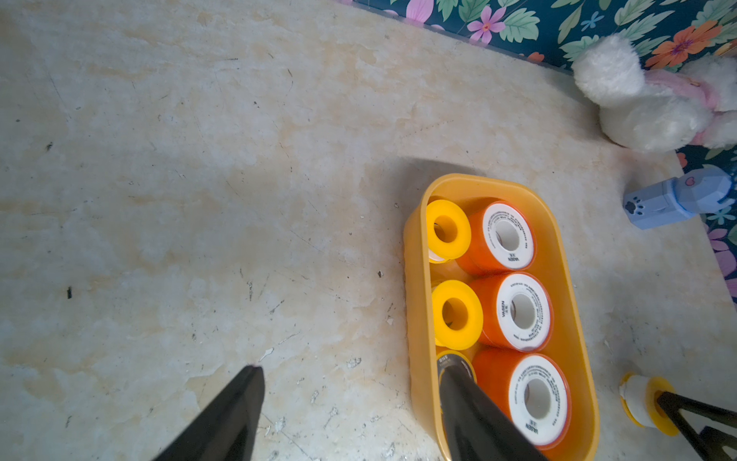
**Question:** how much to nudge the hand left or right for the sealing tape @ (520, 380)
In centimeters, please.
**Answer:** 14.1 right

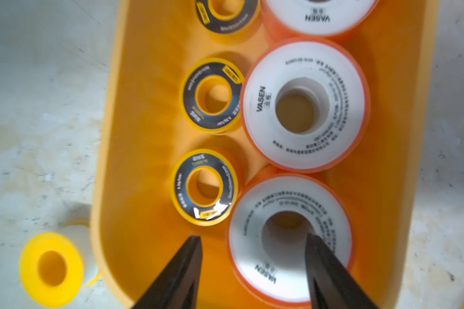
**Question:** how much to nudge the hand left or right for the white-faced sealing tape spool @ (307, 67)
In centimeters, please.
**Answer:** 3.3 right

